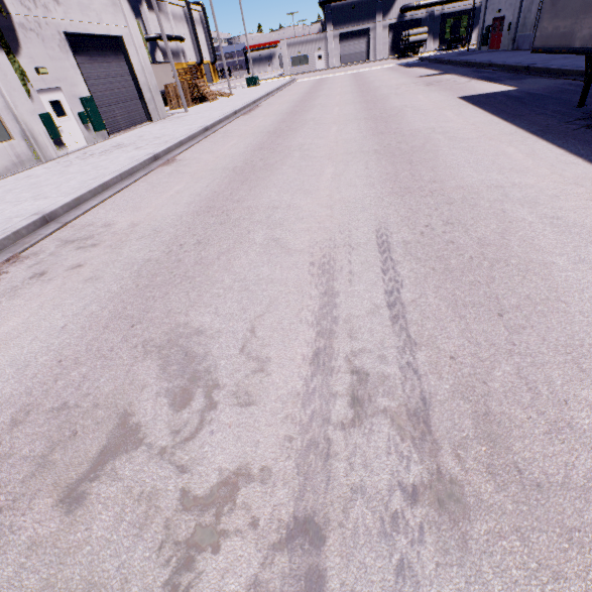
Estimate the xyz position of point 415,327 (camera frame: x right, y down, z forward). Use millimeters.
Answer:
(1098, 286, 2980)

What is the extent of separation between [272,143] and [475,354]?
10022mm

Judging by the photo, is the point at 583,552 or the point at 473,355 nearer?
the point at 583,552

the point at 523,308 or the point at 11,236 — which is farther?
the point at 11,236

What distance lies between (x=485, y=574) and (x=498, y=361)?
56.8 inches

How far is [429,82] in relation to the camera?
18472mm

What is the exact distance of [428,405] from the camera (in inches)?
91.9

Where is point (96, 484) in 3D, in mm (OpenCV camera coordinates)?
(-1363, 1286, 2229)

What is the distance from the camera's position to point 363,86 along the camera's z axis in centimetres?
2213

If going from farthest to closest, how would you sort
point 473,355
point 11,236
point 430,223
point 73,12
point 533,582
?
point 73,12 > point 11,236 > point 430,223 > point 473,355 > point 533,582

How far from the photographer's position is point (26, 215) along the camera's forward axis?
6.95m

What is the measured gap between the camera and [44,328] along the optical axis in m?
3.84

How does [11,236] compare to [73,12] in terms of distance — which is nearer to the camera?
[11,236]

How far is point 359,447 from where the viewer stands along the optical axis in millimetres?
2170

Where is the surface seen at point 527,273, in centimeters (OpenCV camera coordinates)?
(242, -23, 336)

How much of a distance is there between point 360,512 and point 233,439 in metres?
0.97

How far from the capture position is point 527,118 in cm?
852

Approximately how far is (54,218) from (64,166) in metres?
5.91

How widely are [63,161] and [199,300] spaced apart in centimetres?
1257

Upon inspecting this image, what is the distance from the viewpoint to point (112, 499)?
2133 millimetres

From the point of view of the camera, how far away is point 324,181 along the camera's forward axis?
6.76 metres

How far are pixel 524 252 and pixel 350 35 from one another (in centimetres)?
6589

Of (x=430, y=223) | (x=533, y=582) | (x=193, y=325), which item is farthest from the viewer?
(x=430, y=223)
